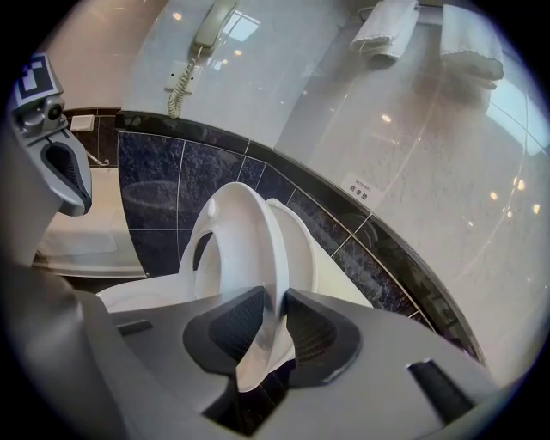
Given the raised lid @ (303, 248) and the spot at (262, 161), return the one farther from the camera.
The spot at (262, 161)
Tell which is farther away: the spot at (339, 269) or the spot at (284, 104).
The spot at (284, 104)
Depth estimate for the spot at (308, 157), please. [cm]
37.8 cm
